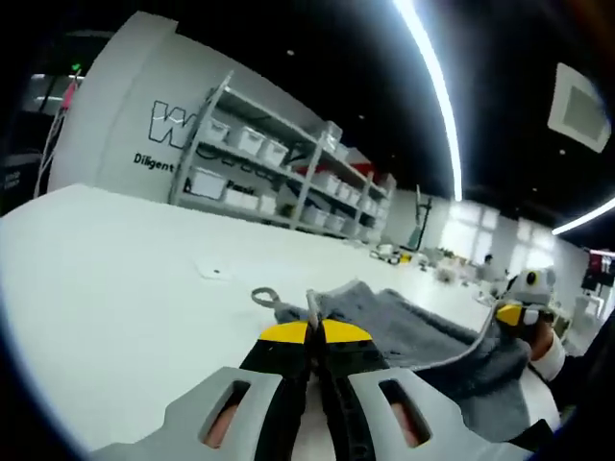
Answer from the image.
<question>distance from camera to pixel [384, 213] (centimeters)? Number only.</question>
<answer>510.9</answer>
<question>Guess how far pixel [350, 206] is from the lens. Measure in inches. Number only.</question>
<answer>145.0</answer>
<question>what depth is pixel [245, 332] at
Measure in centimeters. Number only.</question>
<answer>17.7</answer>
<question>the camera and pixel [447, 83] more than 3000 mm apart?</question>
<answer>no</answer>
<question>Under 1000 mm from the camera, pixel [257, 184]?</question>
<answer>no</answer>
